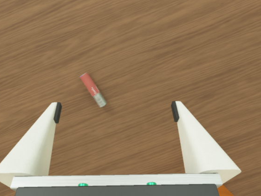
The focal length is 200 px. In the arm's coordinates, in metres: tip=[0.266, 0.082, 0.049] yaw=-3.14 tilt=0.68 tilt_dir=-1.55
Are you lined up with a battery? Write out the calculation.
Battery: pixel (93, 89)
Spot straight below the gripper: (117, 81)
Error right in the image: about -0.029 m
Error up in the image: about -0.008 m
Image right, in the arm's axes = (cos(yaw), sin(yaw)) = (cos(-3.14), sin(-3.14)) = (-1.000, -0.002)
Image up, in the arm's axes = (-sin(yaw), cos(yaw)) = (0.002, -1.000)
Move = error right * image right + error up * image up = -0.029 * (-1.000, -0.002) + (-0.008) * (0.002, -1.000) = (0.029, 0.008) m
Goal = tip + move = (0.266, 0.082) + (0.029, 0.008) = (0.295, 0.090) m
Length of the move = sqrt(0.029^2 + 0.008^2) = 0.030 m
Lined up (within 0.02 m)? 0.030 >= 0.02, so no
